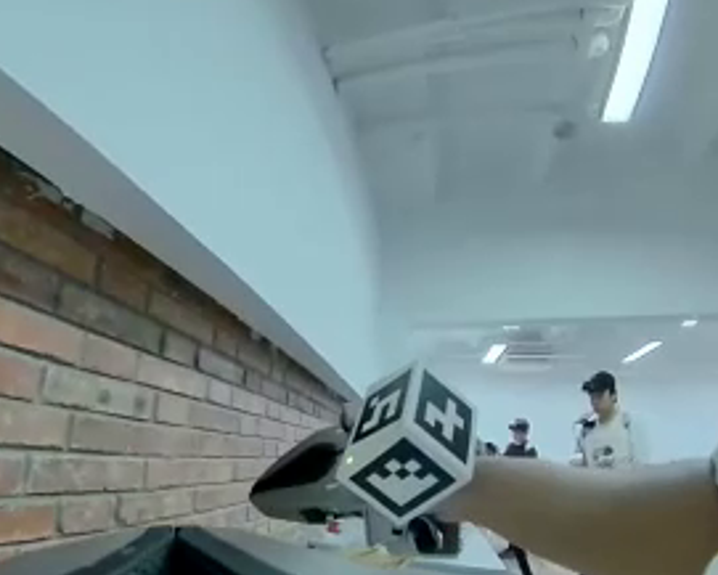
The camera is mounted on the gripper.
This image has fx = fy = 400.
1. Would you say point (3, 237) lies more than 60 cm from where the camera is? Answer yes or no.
no
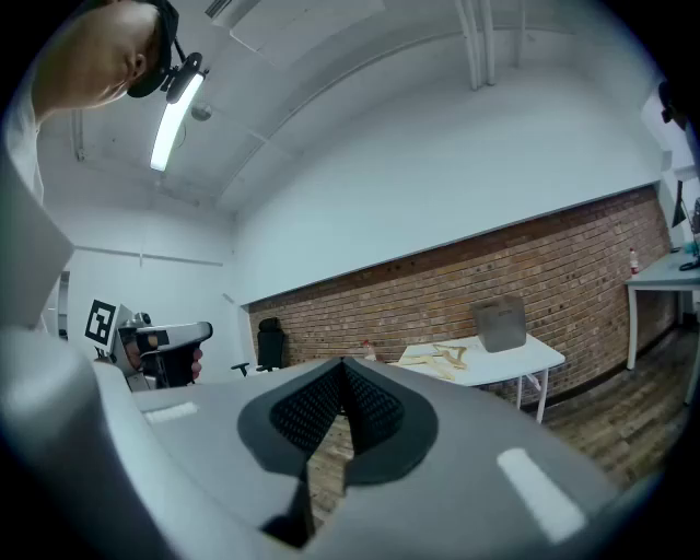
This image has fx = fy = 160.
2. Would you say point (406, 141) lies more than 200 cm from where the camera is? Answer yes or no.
no
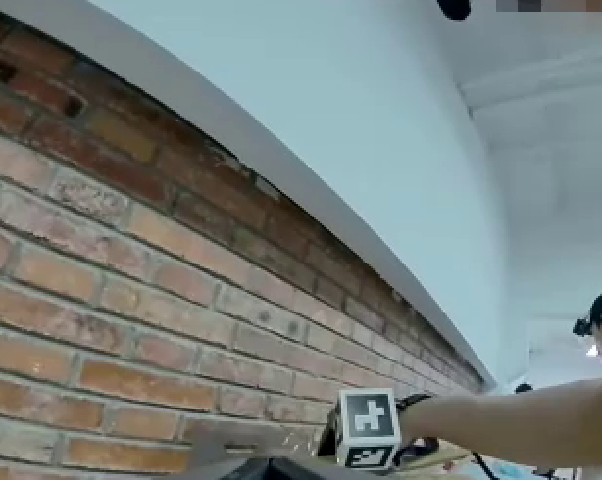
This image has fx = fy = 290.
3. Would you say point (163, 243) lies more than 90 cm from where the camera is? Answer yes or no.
no
